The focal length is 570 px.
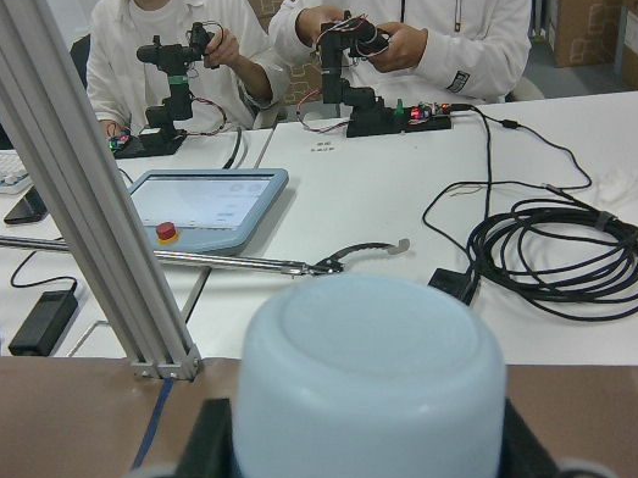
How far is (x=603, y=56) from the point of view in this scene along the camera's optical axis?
2.73m

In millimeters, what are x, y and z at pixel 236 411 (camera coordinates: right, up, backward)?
(-19, -39, -129)

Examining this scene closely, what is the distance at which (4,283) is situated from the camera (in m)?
0.90

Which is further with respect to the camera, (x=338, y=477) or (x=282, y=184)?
(x=282, y=184)

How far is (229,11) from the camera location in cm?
147.5

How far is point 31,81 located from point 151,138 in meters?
0.81

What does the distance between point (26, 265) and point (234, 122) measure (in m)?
0.70

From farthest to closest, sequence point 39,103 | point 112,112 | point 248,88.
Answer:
point 112,112 > point 248,88 > point 39,103

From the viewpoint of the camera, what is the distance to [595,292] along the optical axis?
672mm

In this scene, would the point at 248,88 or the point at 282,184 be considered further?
the point at 248,88

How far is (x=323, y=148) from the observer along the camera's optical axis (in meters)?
1.07

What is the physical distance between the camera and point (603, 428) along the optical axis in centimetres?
46.8

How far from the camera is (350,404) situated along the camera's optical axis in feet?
0.33

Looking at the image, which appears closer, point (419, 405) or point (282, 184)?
point (419, 405)

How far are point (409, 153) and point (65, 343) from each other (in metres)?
0.63

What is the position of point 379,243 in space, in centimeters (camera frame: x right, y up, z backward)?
(8.6, -0.6, -80.4)

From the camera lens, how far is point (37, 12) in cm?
36.7

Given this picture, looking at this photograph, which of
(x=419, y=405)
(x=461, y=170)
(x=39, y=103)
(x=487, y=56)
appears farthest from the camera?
(x=487, y=56)

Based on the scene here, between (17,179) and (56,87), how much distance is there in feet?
2.87

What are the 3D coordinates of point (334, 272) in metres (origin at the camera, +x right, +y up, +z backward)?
(0.021, -0.045, -0.762)

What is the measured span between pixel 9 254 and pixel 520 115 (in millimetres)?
940

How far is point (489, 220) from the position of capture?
2.617 ft

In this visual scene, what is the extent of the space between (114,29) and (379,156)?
0.88m
